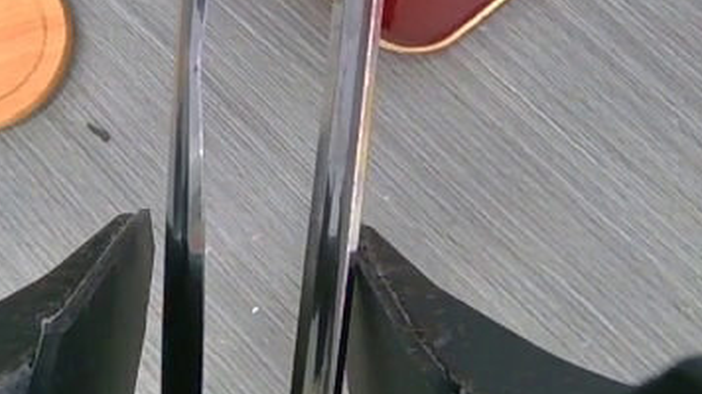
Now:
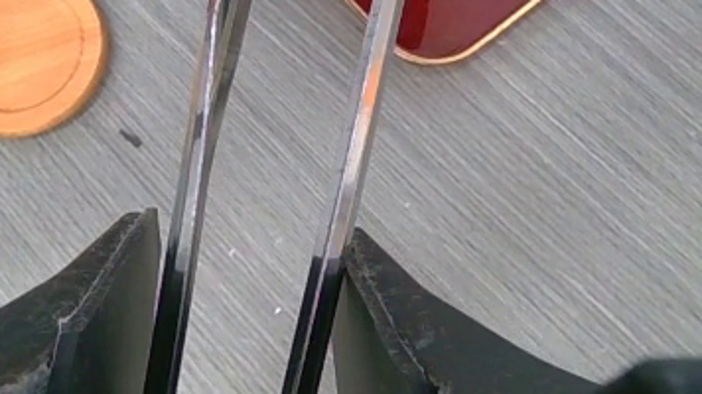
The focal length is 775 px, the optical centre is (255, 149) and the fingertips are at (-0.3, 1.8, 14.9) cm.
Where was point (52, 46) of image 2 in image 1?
[13, 35]
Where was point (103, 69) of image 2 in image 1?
[68, 60]
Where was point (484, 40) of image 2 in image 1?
[465, 26]
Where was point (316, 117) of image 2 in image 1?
[292, 108]
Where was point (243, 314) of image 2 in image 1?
[219, 313]
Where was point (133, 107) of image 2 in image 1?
[100, 99]
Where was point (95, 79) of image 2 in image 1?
[60, 70]
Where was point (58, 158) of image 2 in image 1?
[23, 154]
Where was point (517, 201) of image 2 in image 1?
[498, 193]
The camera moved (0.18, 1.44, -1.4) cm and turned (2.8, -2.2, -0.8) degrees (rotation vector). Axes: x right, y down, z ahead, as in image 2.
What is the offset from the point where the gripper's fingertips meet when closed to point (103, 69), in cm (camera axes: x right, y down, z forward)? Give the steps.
In image 1: (68, 60)
Lens distortion: small
Without the rotation = (68, 60) rotated by (-2.8, 2.2, 0.8) degrees = (101, 96)
Shift in y = 96 - 69 = 27 px
Pixels from centre = 96 - 149 = -53 px
Depth = (focal length * move down - pixels from centre * move ahead) / shift = (775 * 1.44 - (-53) * (-1.4)) / 27 = (1116 - 74.2) / 27 = 1041.8 / 27 = 38.6 cm
Right of the camera = (x - centre x) * depth / focal length = (103 - 255) * 38.6 / 775 = -7.6 cm
Down from the camera = (y - centre y) * depth / focal length = (69 - 149) * 38.6 / 775 = -4.0 cm
Offset = (right, down, depth) - fingertips = (-7.6, -4.0, 38.6) - (-0.3, 1.8, 14.9) = (-7.3, -5.8, 23.7) cm
Between the fingers? no
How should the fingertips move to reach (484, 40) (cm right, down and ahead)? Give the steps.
In image 1: (465, 26)
Lens distortion: small
Without the rotation = (465, 26) rotated by (-2.8, 2.2, 0.8) degrees = (497, 67)
Shift in y = 67 - 40 = 27 px
Pixels from centre = 67 - 149 = -82 px
Depth = (focal length * move down - pixels from centre * move ahead) / shift = (775 * 1.44 - (-82) * (-1.4)) / 27 = (1116 - 114.8) / 27 = 1001.2 / 27 = 37.1 cm
Right of the camera = (x - centre x) * depth / focal length = (484 - 255) * 37.1 / 775 = 11.0 cm
Down from the camera = (y - centre y) * depth / focal length = (40 - 149) * 37.1 / 775 = -5.2 cm
Offset = (right, down, depth) - fingertips = (11.0, -5.2, 37.1) - (-0.3, 1.8, 14.9) = (11.3, -7.0, 22.2) cm
Between the fingers? no
